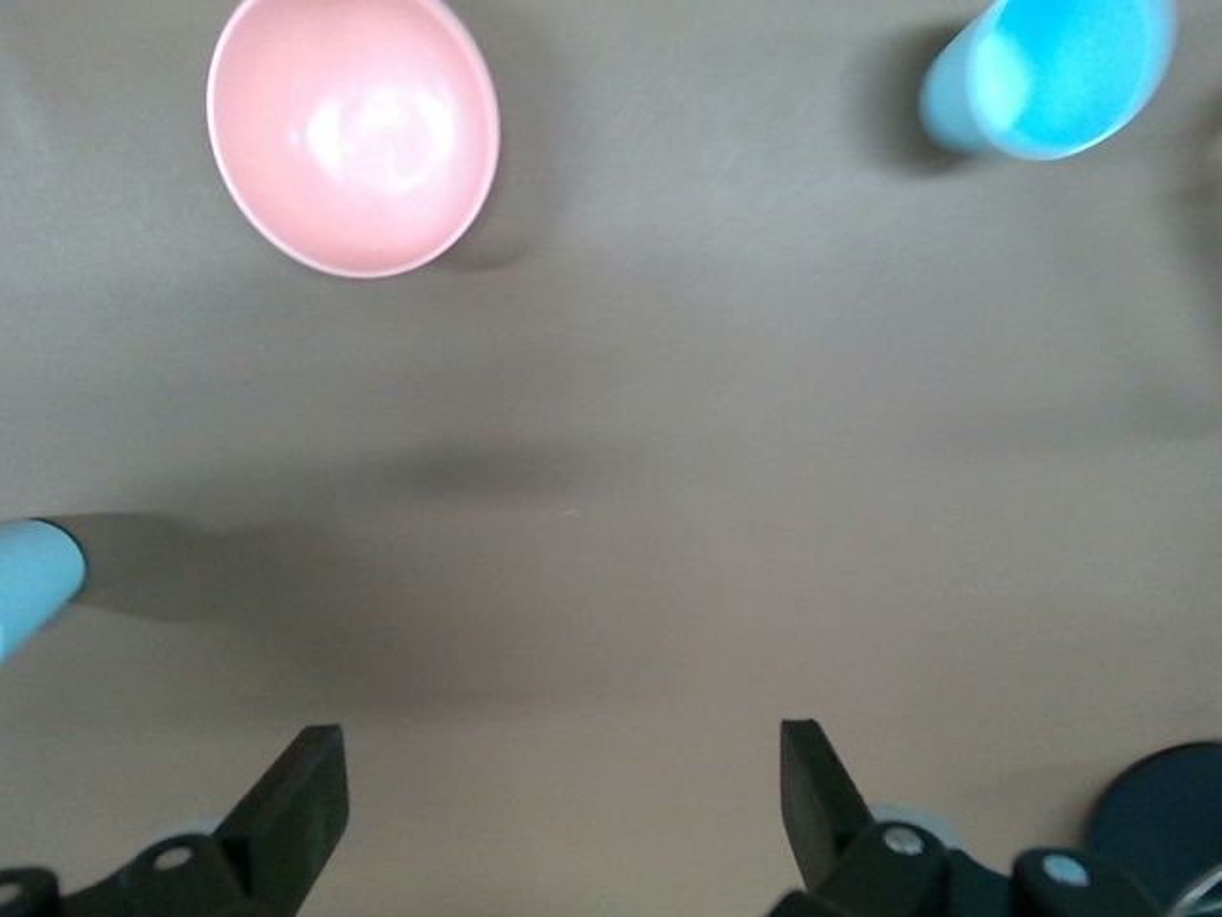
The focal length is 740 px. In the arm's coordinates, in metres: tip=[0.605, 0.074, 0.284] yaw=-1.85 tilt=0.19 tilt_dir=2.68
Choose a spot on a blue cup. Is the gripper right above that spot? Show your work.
Blue cup: at (1041, 77)
Spot straight below the gripper: (608, 418)
Gap right in the picture ≈ 0.218 m
Gap up in the picture ≈ 0.178 m
Picture right, in the arm's axes = (cos(yaw), sin(yaw)) = (cos(-1.85), sin(-1.85)) = (-0.276, -0.961)
Picture up, in the arm's axes = (-sin(yaw), cos(yaw)) = (0.961, -0.276)
Move = gap right × picture right + gap up × picture up = 0.218 × (-0.276, -0.961) + 0.178 × (0.961, -0.276) = (0.111, -0.259) m
Goal = tip + move = (0.605, 0.074) + (0.111, -0.259) = (0.716, -0.185) m
Length of the move = √(0.111² + (-0.259)²) = 0.282 m
Lined up (within 0.02 m)? 0.282 ≥ 0.02, so no
